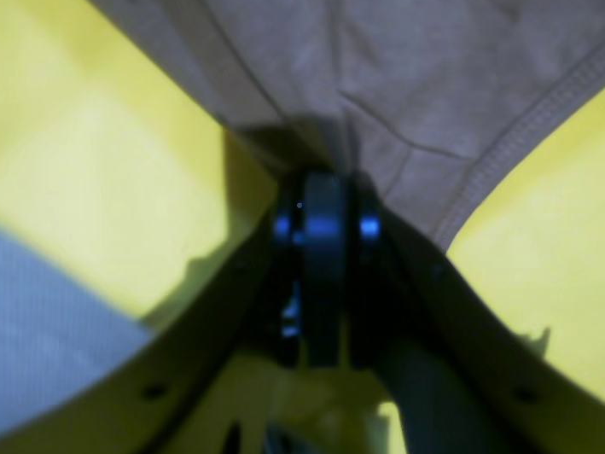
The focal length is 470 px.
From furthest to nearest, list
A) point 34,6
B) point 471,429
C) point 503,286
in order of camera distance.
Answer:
1. point 503,286
2. point 34,6
3. point 471,429

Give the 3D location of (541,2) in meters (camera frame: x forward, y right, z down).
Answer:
(0.123, 0.066, -0.062)

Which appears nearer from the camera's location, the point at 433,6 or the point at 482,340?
the point at 482,340

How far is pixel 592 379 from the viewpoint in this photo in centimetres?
18.7

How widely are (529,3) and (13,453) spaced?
145 mm

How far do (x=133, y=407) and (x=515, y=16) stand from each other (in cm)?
13.1

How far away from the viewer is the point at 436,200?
0.472ft

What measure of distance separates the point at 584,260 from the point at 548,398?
0.13m

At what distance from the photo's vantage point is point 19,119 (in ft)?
0.40

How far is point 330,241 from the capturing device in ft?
0.31

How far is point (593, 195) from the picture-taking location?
0.499ft

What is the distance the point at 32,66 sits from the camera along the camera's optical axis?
11.8 cm

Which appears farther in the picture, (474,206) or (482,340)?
(474,206)

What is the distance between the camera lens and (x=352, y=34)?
0.401 ft

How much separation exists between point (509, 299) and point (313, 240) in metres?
0.10

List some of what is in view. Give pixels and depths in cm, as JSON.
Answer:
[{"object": "shirt", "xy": [426, 23], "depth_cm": 12.3}]

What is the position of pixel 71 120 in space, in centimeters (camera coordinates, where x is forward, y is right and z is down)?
(12.4, -5.9, -2.7)

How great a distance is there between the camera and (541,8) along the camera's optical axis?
0.12 metres
